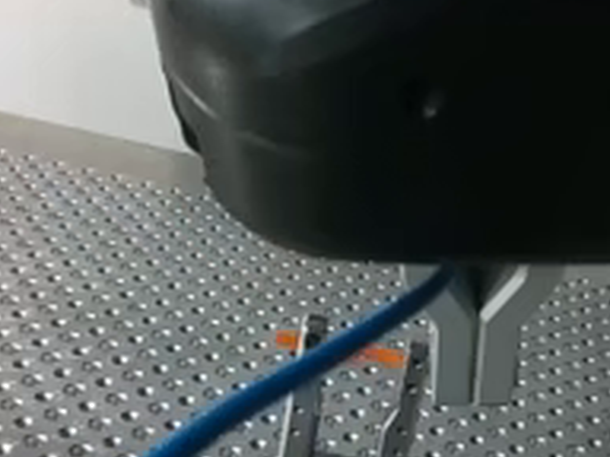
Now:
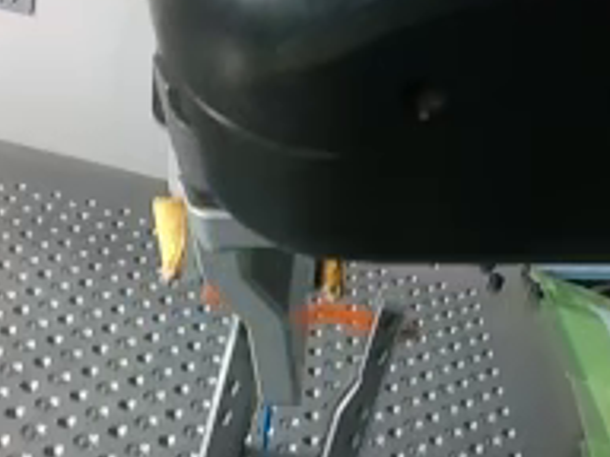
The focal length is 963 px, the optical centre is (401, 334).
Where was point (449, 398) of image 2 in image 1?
[575, 393]
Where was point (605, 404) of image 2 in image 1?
out of view
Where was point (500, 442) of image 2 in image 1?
out of view
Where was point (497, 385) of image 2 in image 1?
out of view
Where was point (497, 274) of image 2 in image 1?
out of view
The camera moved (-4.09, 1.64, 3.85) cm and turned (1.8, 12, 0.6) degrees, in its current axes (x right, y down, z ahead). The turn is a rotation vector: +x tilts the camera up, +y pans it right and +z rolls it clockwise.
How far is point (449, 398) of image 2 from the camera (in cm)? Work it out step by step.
In image 1: (575, 393)
Lens distortion: small
Corrected for the turn = (575, 393) rotated by (-1.8, -12, -0.6) degrees = (372, 422)
Disparity in x = 372 - 449 = -77 px
Pixels from centre = 372 - 401 = -29 px
Depth = (focal length * move right - pixels from centre * move ahead) / disparity = (963 * (-4.09) - (-29) * 3.85) / (-77) = (-3938.67 - (-111.65)) / (-77) = -3827.02 / (-77) = 49.7 cm
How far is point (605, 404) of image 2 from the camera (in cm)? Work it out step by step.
In image 1: out of view, so can't triangulate
Depth: about 53.6 cm
